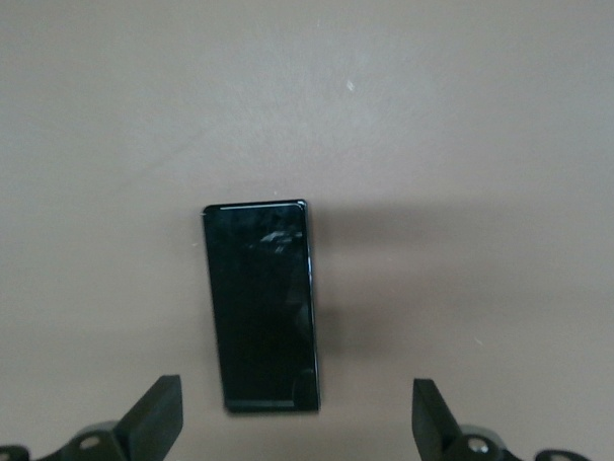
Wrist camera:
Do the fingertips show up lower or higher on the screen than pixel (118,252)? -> lower
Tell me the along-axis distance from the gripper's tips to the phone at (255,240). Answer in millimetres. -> 102 millimetres
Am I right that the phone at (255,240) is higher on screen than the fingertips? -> yes
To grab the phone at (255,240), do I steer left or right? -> left
